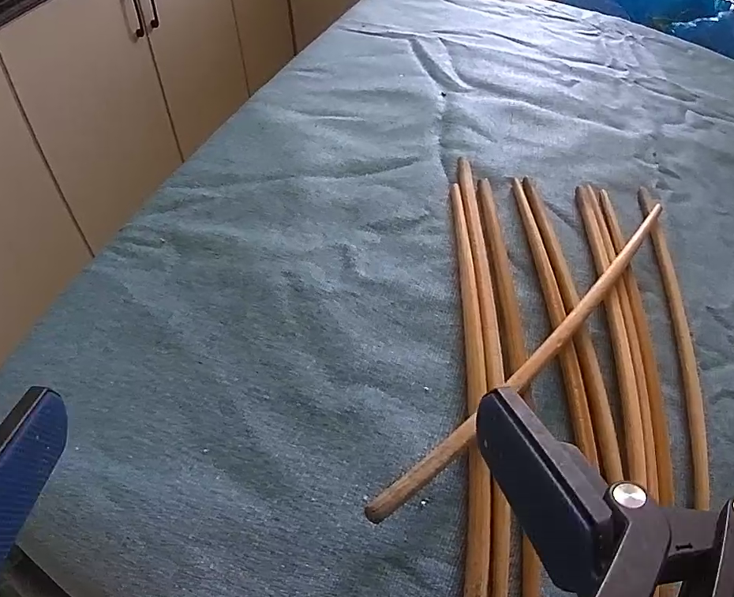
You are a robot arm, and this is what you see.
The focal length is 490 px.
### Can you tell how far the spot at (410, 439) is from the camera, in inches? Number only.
7.0

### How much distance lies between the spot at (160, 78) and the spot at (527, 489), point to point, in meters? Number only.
1.210

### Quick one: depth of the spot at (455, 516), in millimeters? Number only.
156

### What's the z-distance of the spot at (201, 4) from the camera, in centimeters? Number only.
106.2

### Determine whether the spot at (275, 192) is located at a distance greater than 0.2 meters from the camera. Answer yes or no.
Yes

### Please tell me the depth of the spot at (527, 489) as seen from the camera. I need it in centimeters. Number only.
9.2

